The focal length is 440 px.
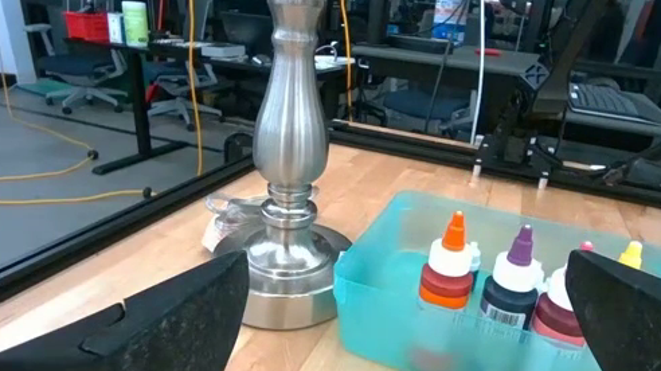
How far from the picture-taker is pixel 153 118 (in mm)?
3613

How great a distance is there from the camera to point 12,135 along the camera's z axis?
3062 millimetres

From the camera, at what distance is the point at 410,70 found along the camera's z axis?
4.609ft

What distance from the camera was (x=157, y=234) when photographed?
46.7 centimetres

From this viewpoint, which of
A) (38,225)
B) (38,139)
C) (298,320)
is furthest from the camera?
(38,139)

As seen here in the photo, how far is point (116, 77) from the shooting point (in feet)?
12.04

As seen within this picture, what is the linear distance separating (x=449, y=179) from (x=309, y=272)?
41.3 cm

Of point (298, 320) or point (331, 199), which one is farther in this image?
point (331, 199)

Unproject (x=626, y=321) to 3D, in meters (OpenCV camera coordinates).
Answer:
(0.057, 0.026, 0.078)

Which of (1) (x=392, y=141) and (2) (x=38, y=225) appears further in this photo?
(2) (x=38, y=225)

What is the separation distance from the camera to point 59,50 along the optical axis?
3764 millimetres

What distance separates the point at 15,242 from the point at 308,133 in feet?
6.69

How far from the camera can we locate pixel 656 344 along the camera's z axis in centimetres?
7.1

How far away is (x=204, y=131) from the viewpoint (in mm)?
3447

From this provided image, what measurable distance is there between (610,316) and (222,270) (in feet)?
0.27

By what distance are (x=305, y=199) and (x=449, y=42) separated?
48.16 inches

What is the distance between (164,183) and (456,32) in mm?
1793

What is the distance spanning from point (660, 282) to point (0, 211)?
2.60 m

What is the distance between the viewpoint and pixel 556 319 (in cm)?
25.9

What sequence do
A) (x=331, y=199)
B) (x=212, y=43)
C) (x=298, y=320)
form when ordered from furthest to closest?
(x=212, y=43)
(x=331, y=199)
(x=298, y=320)

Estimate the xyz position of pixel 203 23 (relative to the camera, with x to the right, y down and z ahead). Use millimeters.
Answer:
(-768, -989, 2760)

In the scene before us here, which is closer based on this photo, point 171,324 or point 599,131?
point 171,324

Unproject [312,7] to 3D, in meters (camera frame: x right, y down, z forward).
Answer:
(-0.012, -0.120, 0.299)
